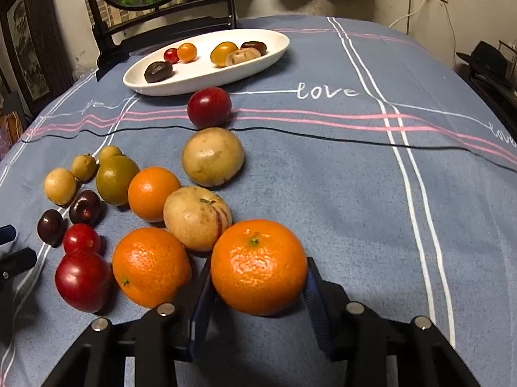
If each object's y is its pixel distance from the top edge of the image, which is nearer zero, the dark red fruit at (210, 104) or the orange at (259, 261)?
the dark red fruit

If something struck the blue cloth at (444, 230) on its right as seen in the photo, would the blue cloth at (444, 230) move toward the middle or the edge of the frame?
the middle

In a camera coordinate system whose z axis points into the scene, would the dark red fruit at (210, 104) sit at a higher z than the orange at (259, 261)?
yes

